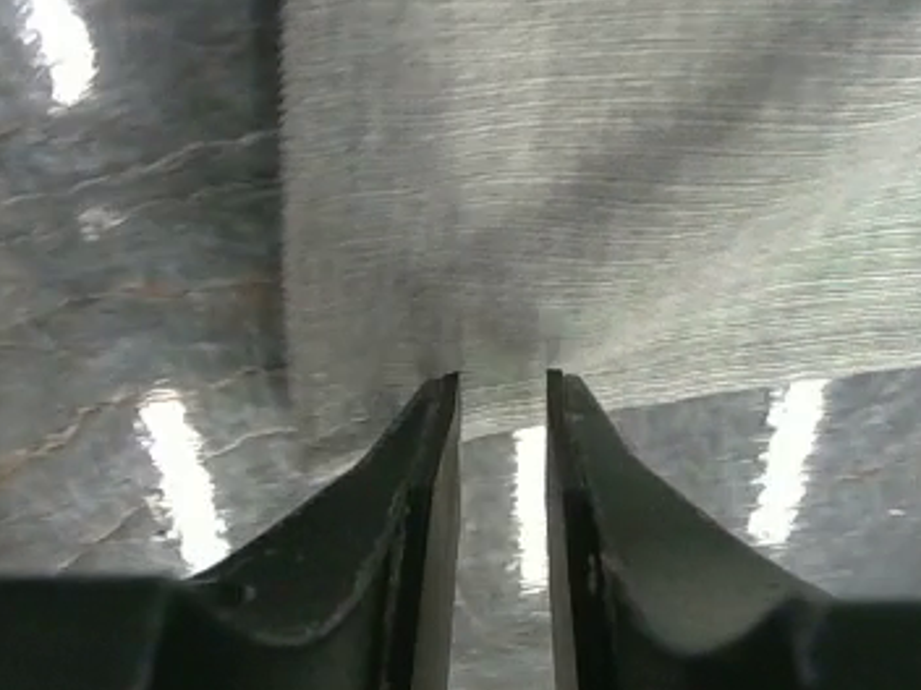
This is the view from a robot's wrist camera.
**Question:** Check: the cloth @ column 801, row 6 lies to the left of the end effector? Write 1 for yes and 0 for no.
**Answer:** 0

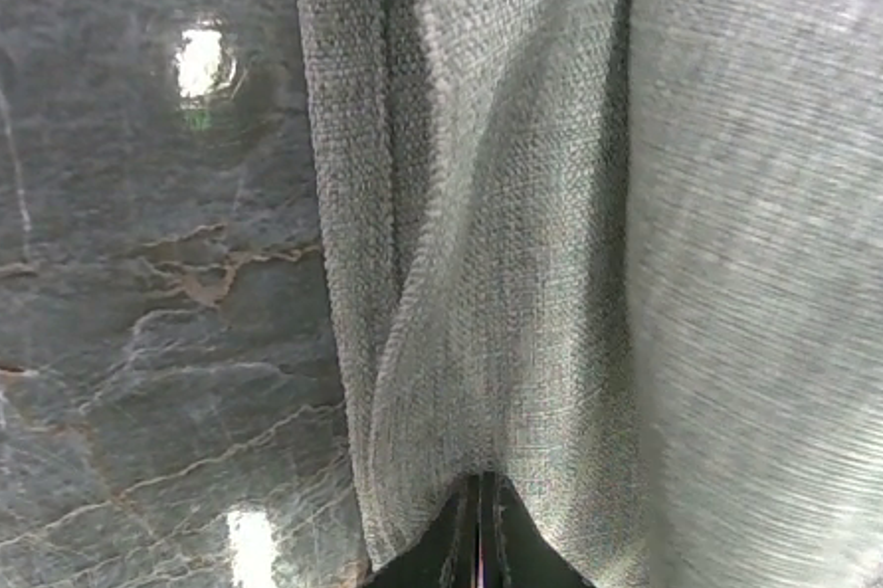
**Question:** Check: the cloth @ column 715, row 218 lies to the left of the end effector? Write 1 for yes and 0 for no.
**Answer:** 0

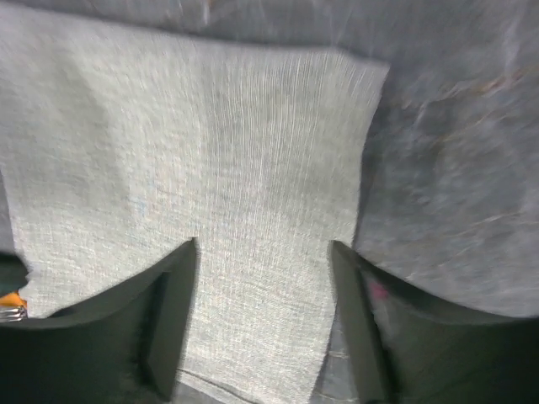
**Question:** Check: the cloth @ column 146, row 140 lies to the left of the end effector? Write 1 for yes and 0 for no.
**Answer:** 1

